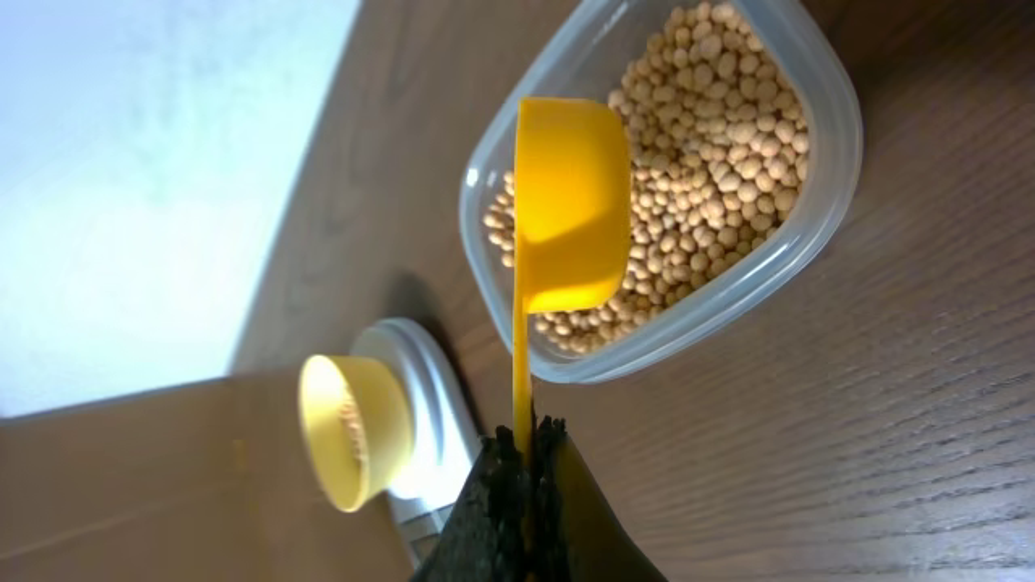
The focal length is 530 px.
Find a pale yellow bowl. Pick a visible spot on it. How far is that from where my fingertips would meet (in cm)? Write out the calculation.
Where the fingertips would meet: pixel (511, 480), depth: about 9.5 cm
Pale yellow bowl: pixel (364, 404), depth: about 36.1 cm
Ahead = object depth - fingertip depth = 36.1 - 9.5 = 26.6 cm
Right of the fingertips: about -10.2 cm
Down from the fingertips: about 4.6 cm
Total distance = sqrt(ahead^2 + right^2 + down^2) = sqrt(26.6^2 + (-10.2)^2 + 4.6^2) = 28.9 cm
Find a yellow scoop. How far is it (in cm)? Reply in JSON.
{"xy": [573, 180], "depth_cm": 11.5}
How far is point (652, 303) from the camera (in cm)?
20.7
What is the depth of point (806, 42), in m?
0.134
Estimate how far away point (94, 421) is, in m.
0.960
